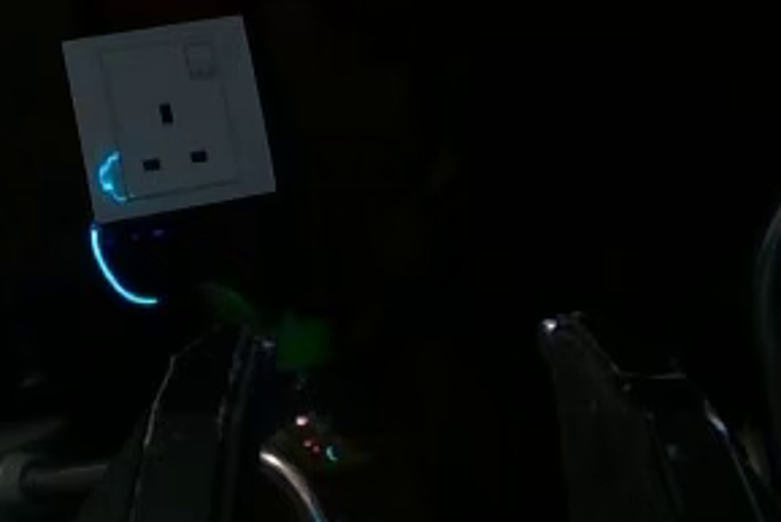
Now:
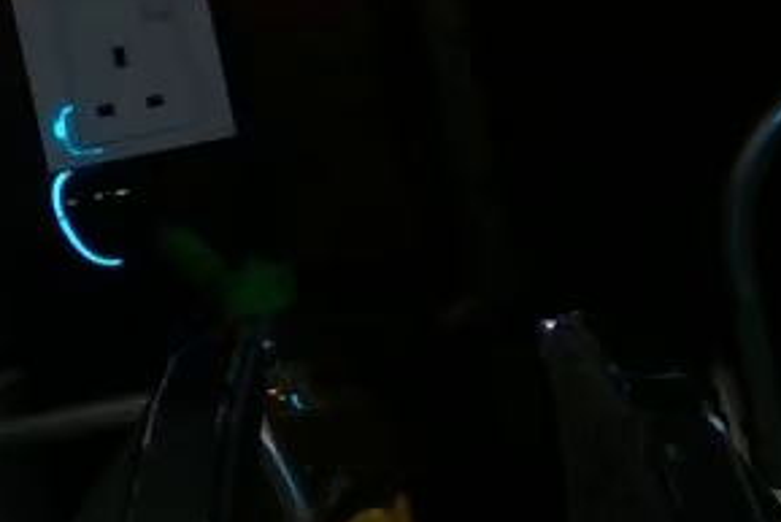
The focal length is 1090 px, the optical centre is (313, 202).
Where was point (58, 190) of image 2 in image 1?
[96, 231]
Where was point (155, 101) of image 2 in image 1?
[199, 156]
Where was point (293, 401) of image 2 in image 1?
[327, 454]
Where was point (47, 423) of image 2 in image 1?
[92, 471]
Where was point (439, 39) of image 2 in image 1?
[475, 100]
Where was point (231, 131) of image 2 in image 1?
[271, 187]
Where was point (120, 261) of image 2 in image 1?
[155, 299]
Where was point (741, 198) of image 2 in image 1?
[771, 264]
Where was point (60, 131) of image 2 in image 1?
[107, 183]
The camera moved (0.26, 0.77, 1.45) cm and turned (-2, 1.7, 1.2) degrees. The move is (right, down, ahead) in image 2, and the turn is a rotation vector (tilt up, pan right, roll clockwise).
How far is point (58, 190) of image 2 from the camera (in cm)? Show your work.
In image 1: (96, 231)
Lens distortion: small
Without the rotation = (96, 231) rotated by (2, -1.7, -1.2) degrees = (63, 198)
Disparity in y = 198 - 190 = 8 px, too small to triangulate
Estimated depth ~ 47.4 cm
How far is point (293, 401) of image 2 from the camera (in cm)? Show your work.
In image 1: (327, 454)
Lens distortion: small
Without the rotation = (327, 454) rotated by (2, -1.7, -1.2) degrees = (300, 414)
Disparity in y = 414 - 401 = 13 px
Pixels from centre = 414 - 202 = 212 px
Depth = (focal length * move down - pixels from centre * move ahead) / disparity = (1090 * 0.77 - 212 * 1.45) / 13 = (839.3 - 307.4) / 13 = 531.9 / 13 = 40.9 cm
